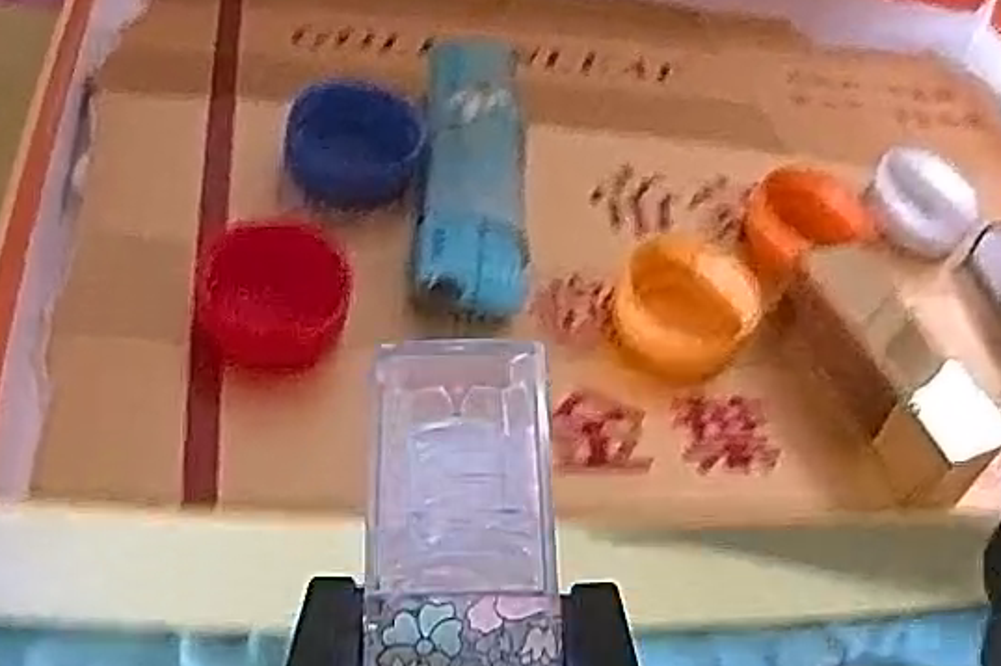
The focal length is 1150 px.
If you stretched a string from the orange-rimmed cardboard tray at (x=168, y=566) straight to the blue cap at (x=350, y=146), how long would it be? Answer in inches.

Roughly 4.8 inches

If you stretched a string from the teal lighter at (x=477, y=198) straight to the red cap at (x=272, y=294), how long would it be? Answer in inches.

Roughly 2.0 inches

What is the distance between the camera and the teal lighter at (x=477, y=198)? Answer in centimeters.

Roughly 24.5 centimeters

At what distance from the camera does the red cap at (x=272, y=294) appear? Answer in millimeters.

Roughly 223 millimeters

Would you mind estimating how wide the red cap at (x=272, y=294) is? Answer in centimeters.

Roughly 3.1 centimeters

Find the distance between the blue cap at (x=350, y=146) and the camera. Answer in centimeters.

Roughly 25.7 centimeters

